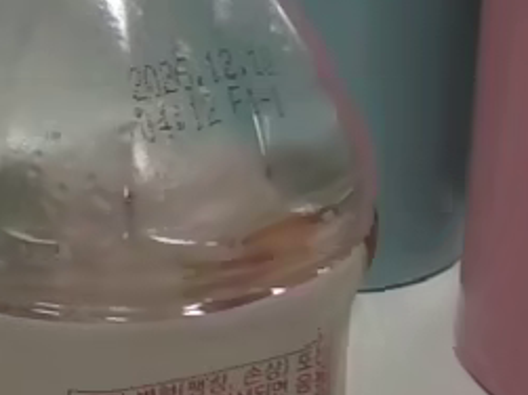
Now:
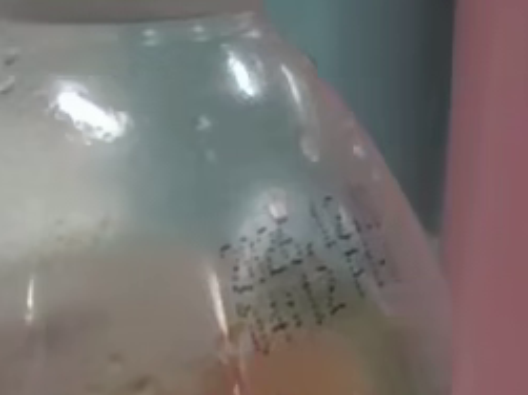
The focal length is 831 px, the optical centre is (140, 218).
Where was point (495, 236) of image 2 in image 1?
[517, 175]
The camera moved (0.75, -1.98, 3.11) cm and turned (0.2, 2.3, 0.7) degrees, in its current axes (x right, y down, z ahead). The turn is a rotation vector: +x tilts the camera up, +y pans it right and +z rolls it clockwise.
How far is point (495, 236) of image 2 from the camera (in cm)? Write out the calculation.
Same point in image 1: (517, 175)
Lens distortion: small
Corrected for the turn = (517, 175) rotated by (-0.2, -2.3, -0.7) degrees = (477, 174)
Shift in y = 174 - 236 = -62 px
Pixels from centre = 174 - 218 = -44 px
Depth = (focal length * move down - pixels from centre * move ahead) / shift = (831 * (-1.98) - (-44) * 3.11) / (-62) = (-1645.38 - (-136.84)) / (-62) = -1508.54 / (-62) = 24.3 cm
